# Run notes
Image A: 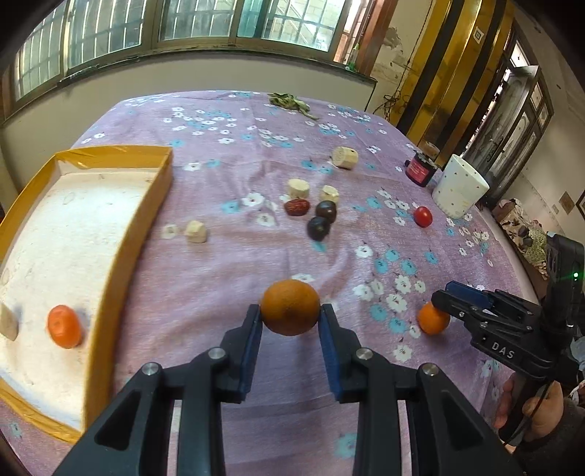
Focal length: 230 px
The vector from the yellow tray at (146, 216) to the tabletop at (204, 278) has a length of 8.5 cm.
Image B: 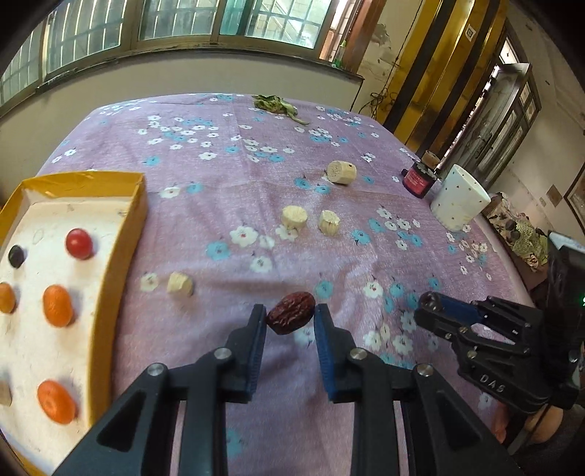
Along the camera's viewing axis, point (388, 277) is 23.6 cm out.
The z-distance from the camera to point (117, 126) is 28.6 cm.
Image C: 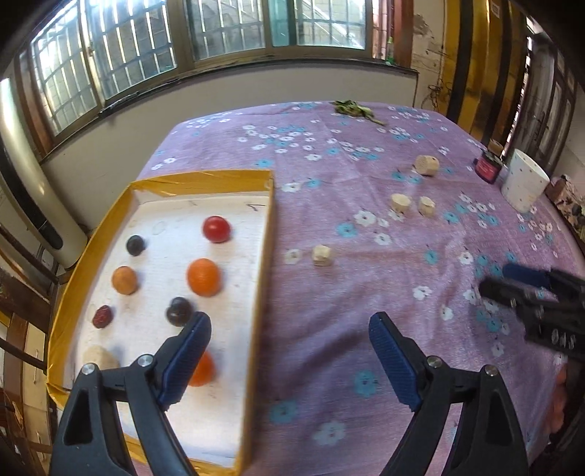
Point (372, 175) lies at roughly 31.4 cm from the camera.
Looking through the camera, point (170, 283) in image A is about 17.3 cm away.
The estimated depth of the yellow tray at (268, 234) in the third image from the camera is 21.3 cm.
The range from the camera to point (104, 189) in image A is 21.0 cm.
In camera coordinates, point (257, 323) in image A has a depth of 10.2 cm.
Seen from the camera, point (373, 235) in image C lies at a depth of 24.1 cm.
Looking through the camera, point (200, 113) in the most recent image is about 101.6 cm away.
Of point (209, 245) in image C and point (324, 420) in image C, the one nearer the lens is point (324, 420) in image C.
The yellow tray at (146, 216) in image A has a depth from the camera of 18.1 cm.
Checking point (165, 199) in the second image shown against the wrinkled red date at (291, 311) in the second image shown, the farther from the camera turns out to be point (165, 199) in the second image shown.
